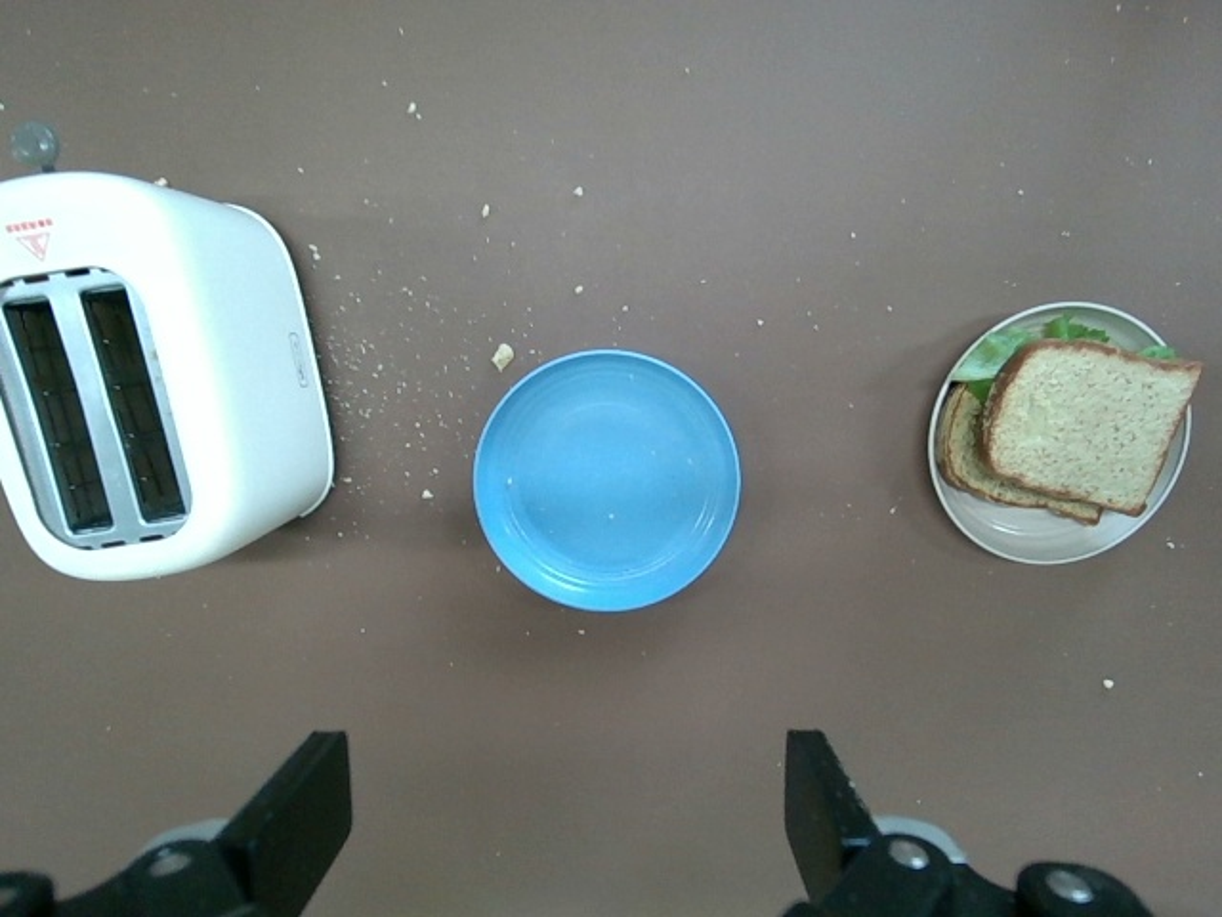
Question: Asked to hand over the left-hand one of the two as seen in the picture, which would you give, the white toaster or the sandwich?
Answer: The white toaster.

Question: If a spotlight sweeping sideways lit the sandwich first and then the white toaster, which way was it moving, right or left?
Answer: Left.

